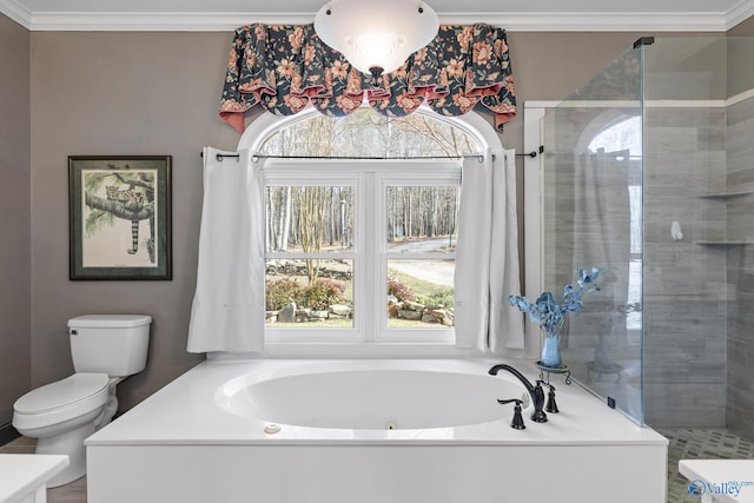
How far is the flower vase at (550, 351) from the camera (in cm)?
214.5
